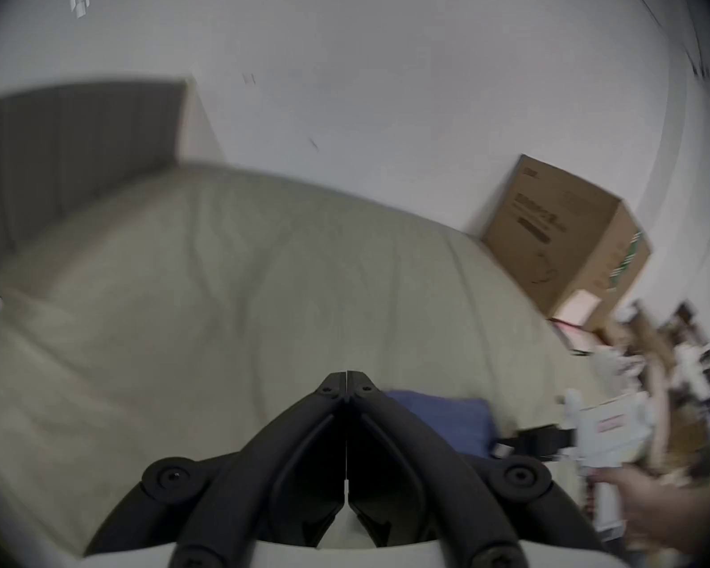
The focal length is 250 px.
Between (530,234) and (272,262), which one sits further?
(530,234)

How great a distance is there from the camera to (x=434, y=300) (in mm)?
548

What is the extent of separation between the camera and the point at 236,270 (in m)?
0.405

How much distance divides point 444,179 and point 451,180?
0.112ft

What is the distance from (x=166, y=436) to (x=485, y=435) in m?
0.401

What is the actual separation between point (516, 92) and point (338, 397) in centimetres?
135.5

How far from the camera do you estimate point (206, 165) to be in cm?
80.1

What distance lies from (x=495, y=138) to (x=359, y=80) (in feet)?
2.146

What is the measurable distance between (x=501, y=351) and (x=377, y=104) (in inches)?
37.21

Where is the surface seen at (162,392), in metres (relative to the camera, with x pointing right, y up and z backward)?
(-0.206, -0.121, -0.207)

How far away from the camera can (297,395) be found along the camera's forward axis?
0.276 m

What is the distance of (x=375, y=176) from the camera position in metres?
1.009

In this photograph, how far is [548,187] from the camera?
80.3 centimetres

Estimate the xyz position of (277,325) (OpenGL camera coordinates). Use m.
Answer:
(-0.110, -0.060, -0.348)

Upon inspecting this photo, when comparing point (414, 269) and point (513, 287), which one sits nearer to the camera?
point (414, 269)

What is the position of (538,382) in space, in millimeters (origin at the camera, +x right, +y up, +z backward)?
(406, -223, -444)

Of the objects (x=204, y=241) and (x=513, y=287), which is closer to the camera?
(x=204, y=241)

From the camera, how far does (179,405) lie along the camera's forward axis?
207 mm

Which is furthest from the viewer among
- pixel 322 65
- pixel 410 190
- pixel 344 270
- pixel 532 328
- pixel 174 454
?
pixel 410 190

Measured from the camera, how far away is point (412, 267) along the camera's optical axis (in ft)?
2.093

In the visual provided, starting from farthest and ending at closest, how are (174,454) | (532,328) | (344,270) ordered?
1. (532,328)
2. (344,270)
3. (174,454)

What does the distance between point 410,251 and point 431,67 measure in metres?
0.779

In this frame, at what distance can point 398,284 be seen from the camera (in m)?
0.549
